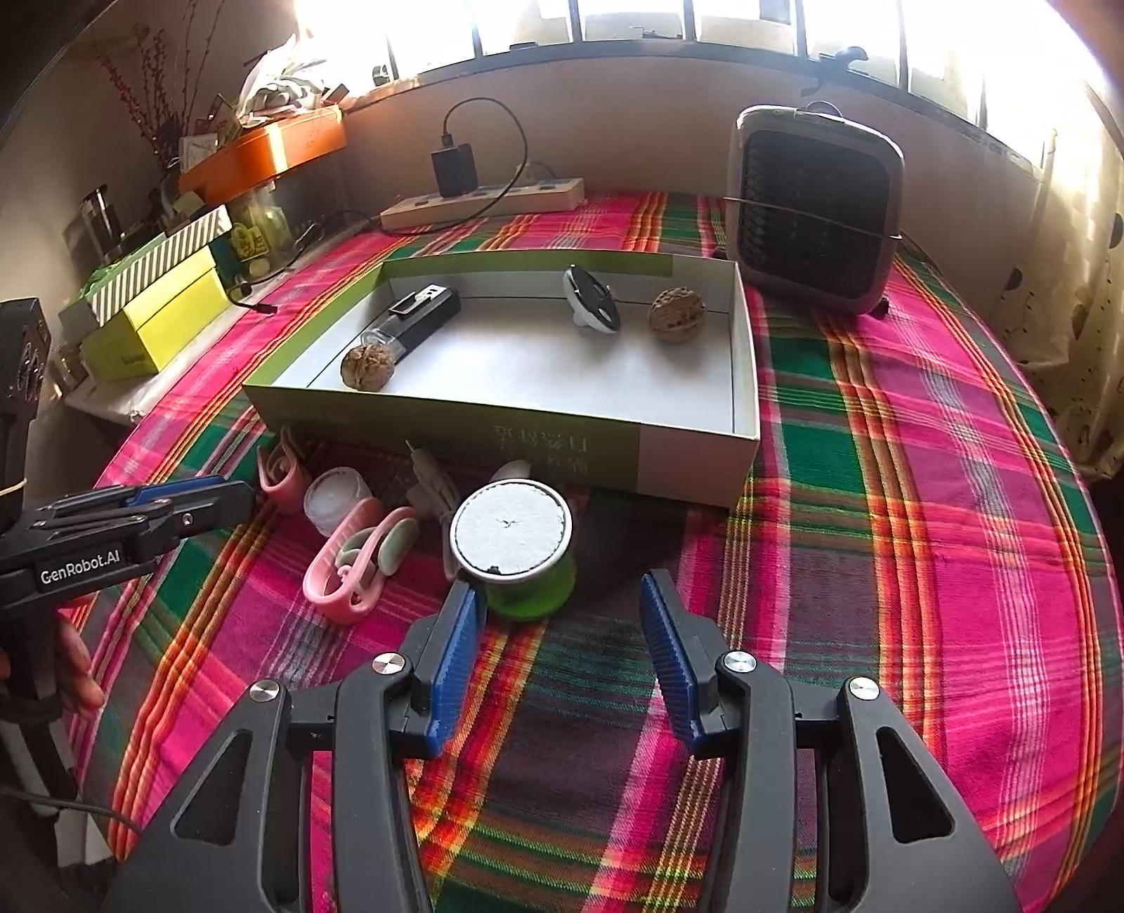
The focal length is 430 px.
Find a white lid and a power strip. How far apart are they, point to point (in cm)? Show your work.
White lid: at (513, 527), depth ≈ 11.8 cm
Power strip: at (548, 194), depth ≈ 40.5 cm
Difference in the image plane ≈ 31.8 cm
Depth difference = 40.5 - 11.8 = 28.7 cm
Straight-line distance = sqrt(difference in the image plane^2 + depth difference^2) = sqrt(31.8^2 + 28.7^2) = 42.8 cm
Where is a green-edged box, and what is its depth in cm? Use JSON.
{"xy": [485, 407], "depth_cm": 14.3}
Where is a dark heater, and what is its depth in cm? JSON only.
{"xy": [813, 182], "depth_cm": 18.1}
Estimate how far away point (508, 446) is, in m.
0.155
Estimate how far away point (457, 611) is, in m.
0.096
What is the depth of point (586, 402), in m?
0.193
